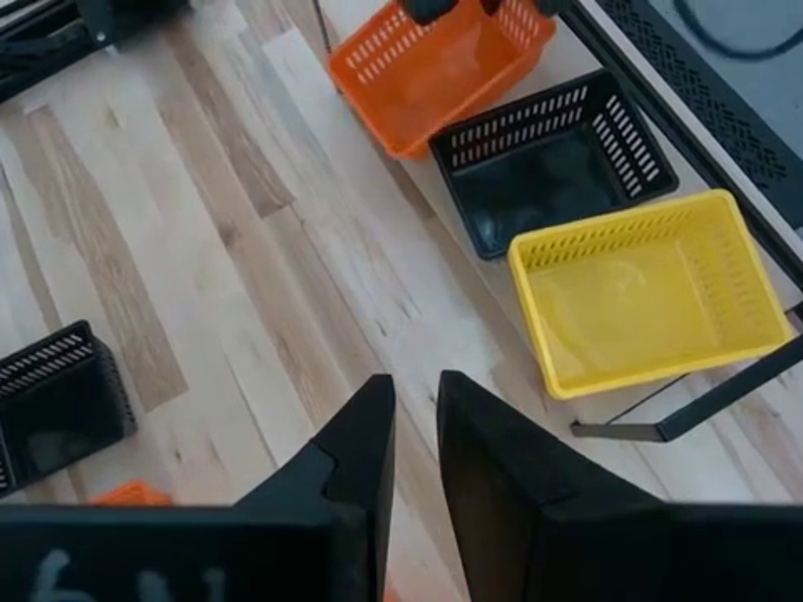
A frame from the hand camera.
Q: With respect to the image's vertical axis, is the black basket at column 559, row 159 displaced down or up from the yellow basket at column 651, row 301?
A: Up.
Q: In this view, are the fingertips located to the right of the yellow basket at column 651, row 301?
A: No.
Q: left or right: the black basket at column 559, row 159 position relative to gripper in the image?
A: Right.
